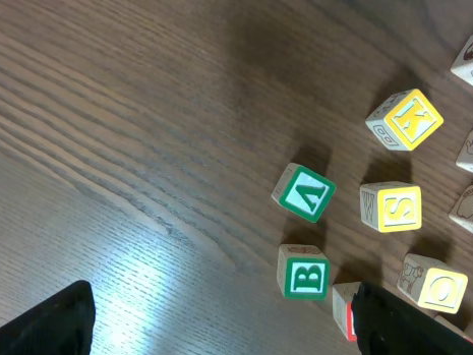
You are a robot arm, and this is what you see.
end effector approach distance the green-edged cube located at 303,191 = 12.7 centimetres
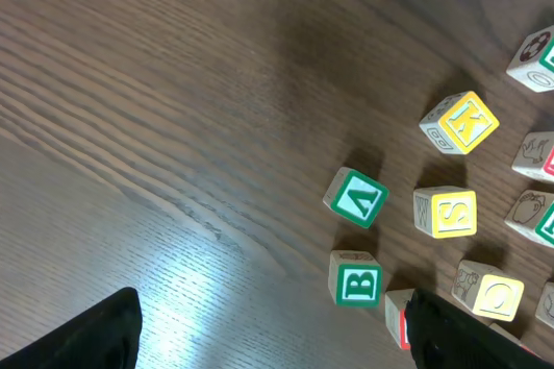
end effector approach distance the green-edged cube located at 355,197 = 12.7 centimetres
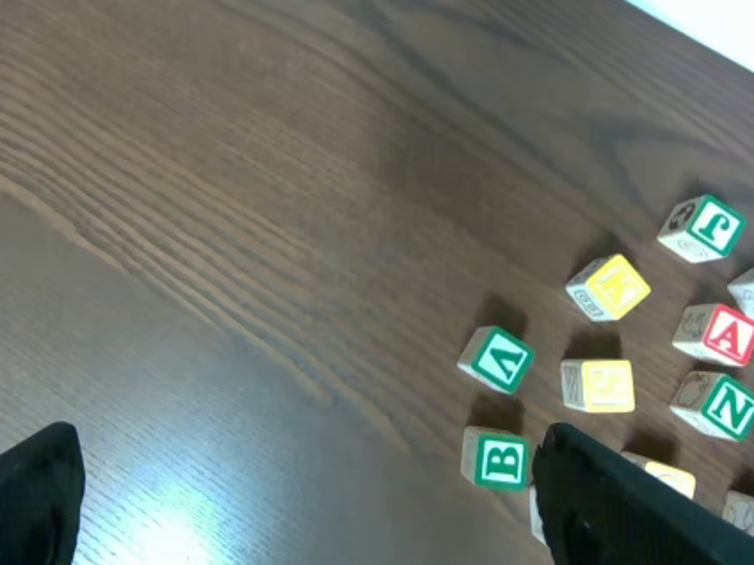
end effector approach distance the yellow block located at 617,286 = 23.6 centimetres
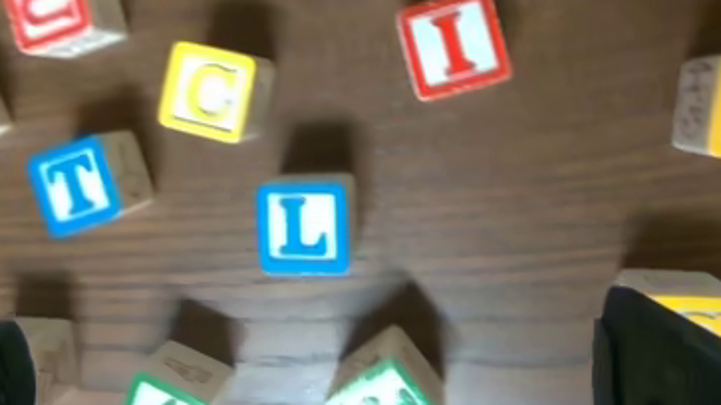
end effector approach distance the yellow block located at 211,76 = 13.4 centimetres
